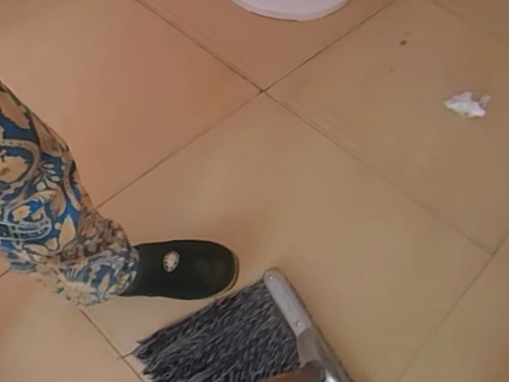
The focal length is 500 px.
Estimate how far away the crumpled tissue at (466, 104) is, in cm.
116.9
